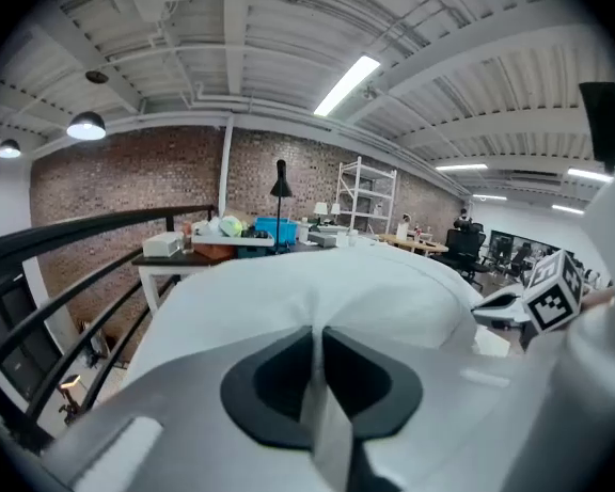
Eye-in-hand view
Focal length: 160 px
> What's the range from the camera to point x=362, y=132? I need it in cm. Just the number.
259.9
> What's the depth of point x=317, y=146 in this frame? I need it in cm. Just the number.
287.8
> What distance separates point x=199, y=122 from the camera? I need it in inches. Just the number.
81.8
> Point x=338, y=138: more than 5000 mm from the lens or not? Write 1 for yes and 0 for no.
0
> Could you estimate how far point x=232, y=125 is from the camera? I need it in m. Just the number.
2.209
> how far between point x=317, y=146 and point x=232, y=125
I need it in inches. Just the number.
62.7
